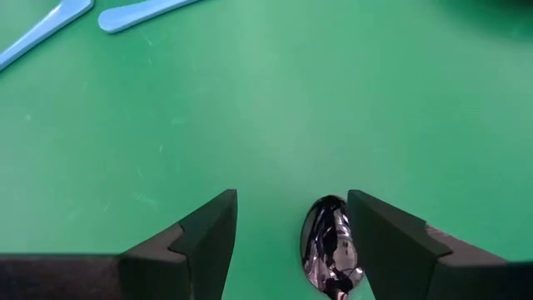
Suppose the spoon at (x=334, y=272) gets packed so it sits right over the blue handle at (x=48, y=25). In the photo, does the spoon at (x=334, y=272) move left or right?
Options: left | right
left
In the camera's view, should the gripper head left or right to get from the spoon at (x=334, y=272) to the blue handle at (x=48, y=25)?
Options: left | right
left
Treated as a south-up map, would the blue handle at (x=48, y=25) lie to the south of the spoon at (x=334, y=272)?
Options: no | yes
yes
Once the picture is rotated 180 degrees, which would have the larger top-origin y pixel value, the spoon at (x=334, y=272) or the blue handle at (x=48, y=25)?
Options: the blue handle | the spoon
the blue handle
